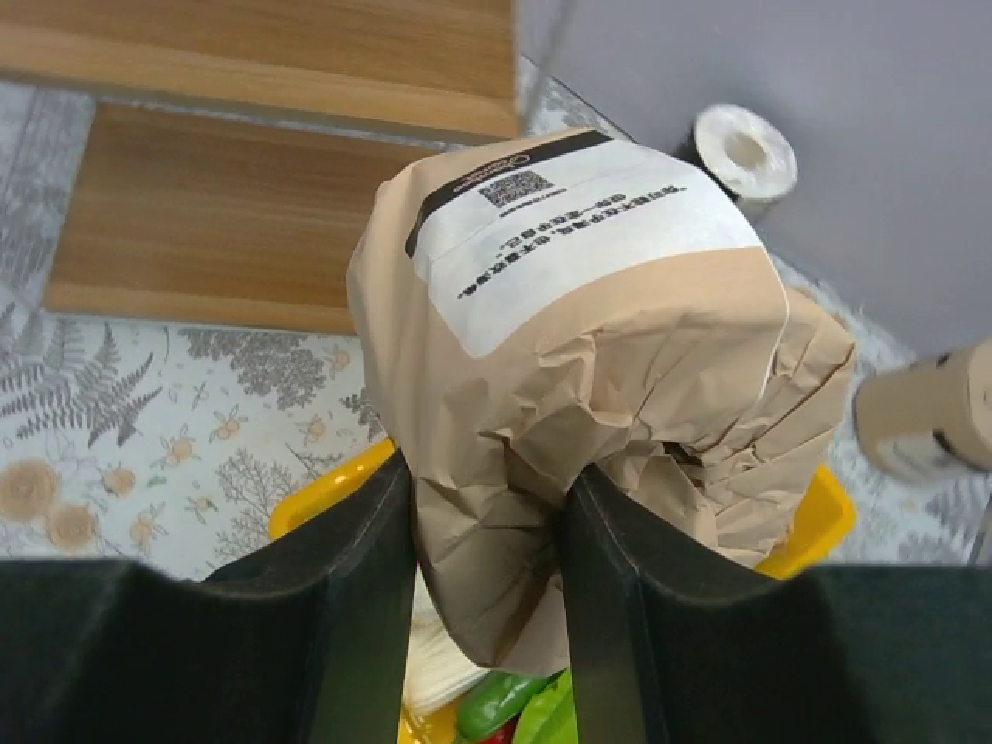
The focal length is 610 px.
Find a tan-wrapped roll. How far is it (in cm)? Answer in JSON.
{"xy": [574, 310], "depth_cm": 10.7}
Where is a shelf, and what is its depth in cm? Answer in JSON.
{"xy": [265, 70], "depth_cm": 25.3}
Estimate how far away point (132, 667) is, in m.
0.035
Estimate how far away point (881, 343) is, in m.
0.620
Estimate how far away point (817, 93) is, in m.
0.515
